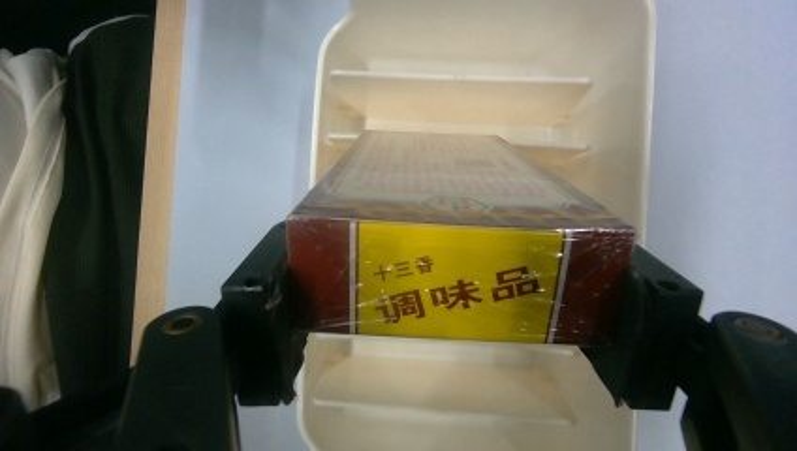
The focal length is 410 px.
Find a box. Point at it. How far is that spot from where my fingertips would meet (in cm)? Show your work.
Where the fingertips would meet: pixel (430, 248), depth ≈ 11.2 cm
Box: pixel (450, 247), depth ≈ 6.9 cm
Forward = object depth - fingertip depth = 6.9 - 11.2 = -4.3 cm
Right of the fingertips ≈ 0.0 cm
Down from the fingertips ≈ -0.3 cm
Total distance = √(forward² + right² + down²) = √((-4.3)² + 0.0² + (-0.3)²) = 4.3 cm
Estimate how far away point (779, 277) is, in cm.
24.1
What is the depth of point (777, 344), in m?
0.060
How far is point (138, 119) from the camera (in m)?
0.309
